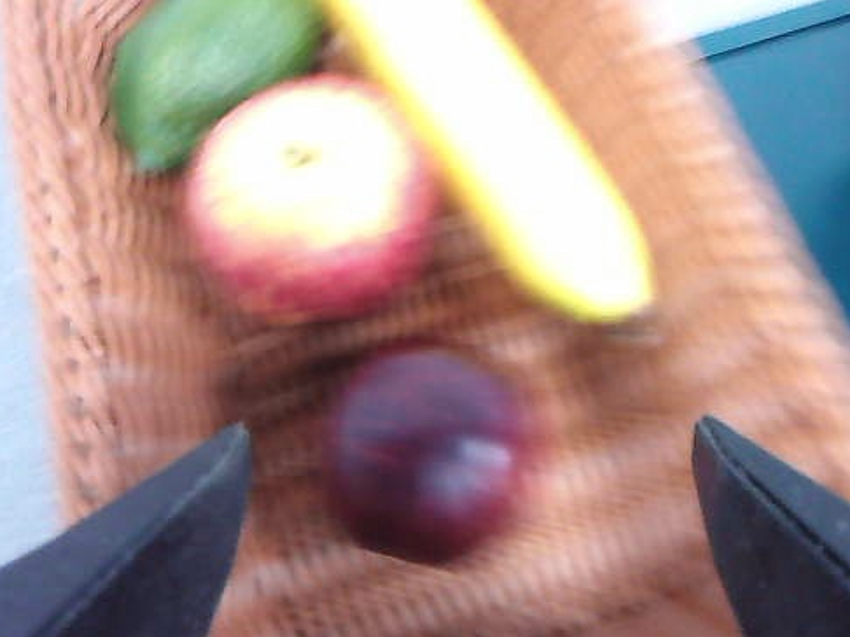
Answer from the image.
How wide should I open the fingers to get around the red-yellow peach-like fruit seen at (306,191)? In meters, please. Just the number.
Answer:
0.063
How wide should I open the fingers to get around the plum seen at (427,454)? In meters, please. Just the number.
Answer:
0.051
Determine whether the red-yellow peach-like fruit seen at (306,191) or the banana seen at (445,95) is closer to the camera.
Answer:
red-yellow peach-like fruit
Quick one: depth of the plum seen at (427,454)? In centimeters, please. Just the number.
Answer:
18.9
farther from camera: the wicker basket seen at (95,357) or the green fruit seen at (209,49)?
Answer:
green fruit
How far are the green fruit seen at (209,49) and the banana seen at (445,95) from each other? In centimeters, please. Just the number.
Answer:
7.3
